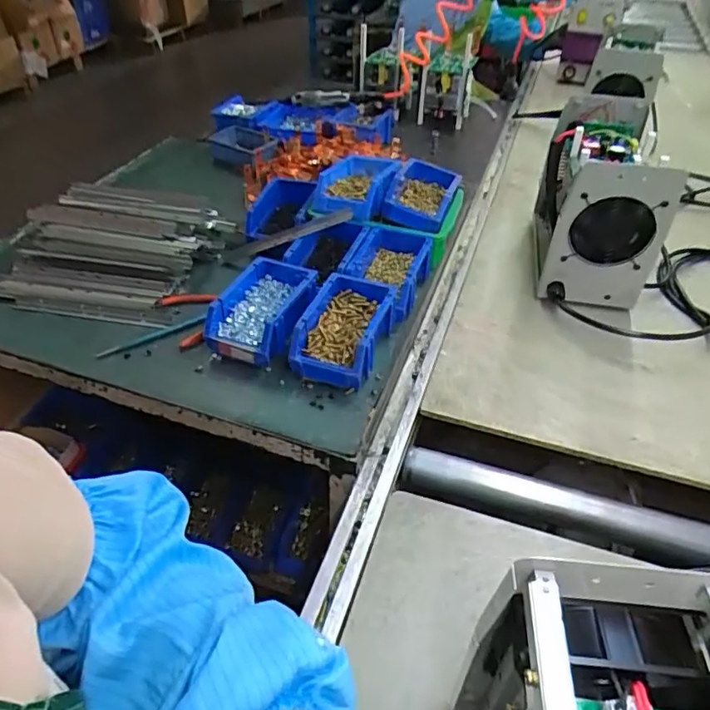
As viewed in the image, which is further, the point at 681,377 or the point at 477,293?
the point at 477,293

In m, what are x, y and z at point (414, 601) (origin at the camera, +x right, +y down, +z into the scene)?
(0.058, 0.242, 0.530)

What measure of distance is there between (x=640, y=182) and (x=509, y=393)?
32.8cm

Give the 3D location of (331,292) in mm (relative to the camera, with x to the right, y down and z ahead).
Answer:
(-34, -91, 780)

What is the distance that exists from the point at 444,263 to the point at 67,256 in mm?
633

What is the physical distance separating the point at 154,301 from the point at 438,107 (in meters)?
0.983

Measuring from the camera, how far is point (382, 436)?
26.70 inches

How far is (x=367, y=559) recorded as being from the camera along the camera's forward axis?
0.568m

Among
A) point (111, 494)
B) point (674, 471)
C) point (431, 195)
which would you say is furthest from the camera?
point (431, 195)

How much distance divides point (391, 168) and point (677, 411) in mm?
582

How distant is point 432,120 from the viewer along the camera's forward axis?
4.898 ft

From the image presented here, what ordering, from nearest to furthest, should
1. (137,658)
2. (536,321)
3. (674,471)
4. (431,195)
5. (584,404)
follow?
(137,658), (674,471), (584,404), (536,321), (431,195)

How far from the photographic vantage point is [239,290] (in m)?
0.804

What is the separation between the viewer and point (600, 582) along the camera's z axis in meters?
0.321

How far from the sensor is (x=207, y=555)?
0.315m

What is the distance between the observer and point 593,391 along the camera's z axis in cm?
75.1

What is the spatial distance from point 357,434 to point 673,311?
56.8 cm

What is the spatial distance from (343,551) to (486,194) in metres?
0.861

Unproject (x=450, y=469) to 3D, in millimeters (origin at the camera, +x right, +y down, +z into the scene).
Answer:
(119, 143, 678)

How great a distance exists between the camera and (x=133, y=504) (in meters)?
0.307

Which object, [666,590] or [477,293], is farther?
[477,293]

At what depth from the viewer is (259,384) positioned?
73.1 centimetres
